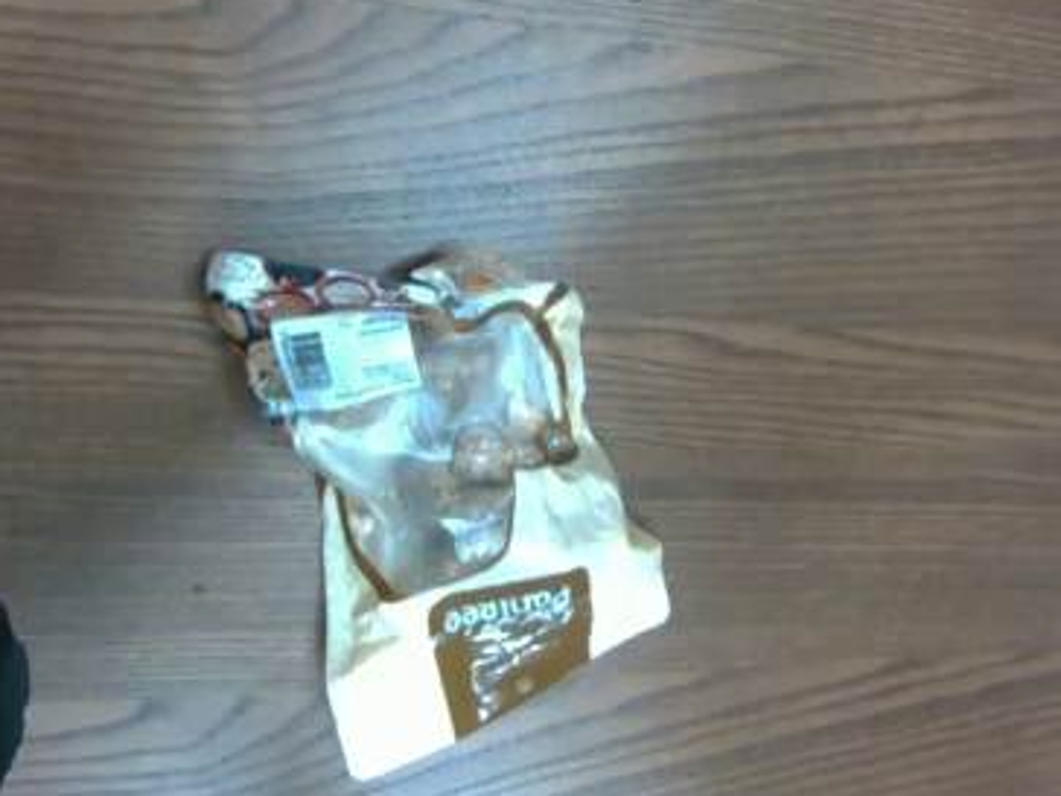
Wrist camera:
**How far should the jaws open to grab the white barcode label located at (342, 351)?
[1] 3.1 in
[2] 1.1 in
[3] 5.1 in
[4] 1.8 in**
[4]

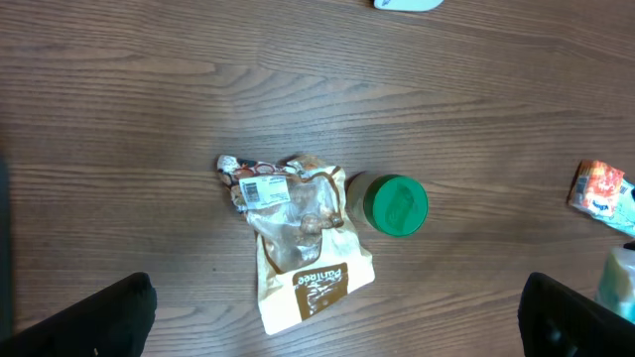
**How far should the jaws open to grab the jar lid located at (395, 198)?
[1] 6.0 in
[2] 2.7 in**
[2]

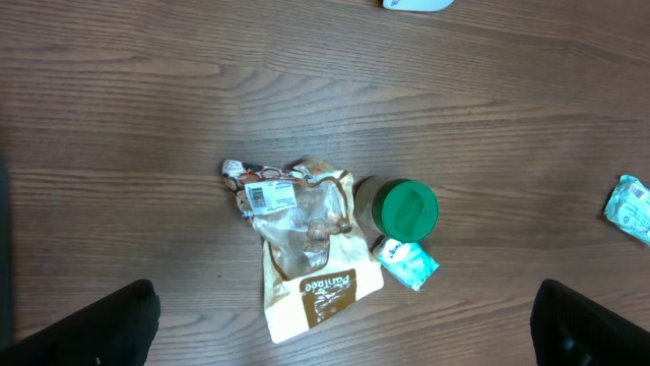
**How far should the jaws open to grab the jar located at (396, 202)?
[1] 2.4 in
[2] 1.7 in**
[1]

